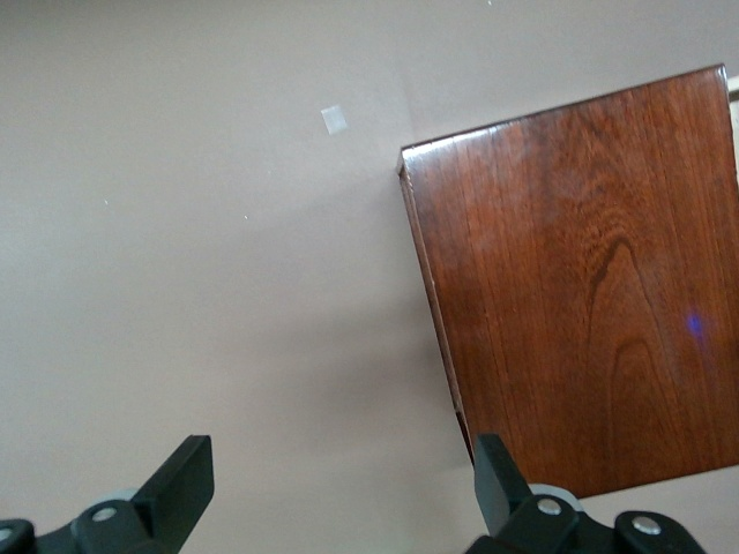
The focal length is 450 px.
distance from the surface at column 546, row 424 to the surface at column 319, row 214: 0.356 meters
nearest pick (the surface at column 99, row 515, the surface at column 633, row 65): the surface at column 99, row 515
the surface at column 546, row 424 camera depth: 0.394 meters
distance between the surface at column 517, row 245 and the surface at column 633, row 65: 0.347 meters
camera depth of the surface at column 319, row 214: 0.573 meters
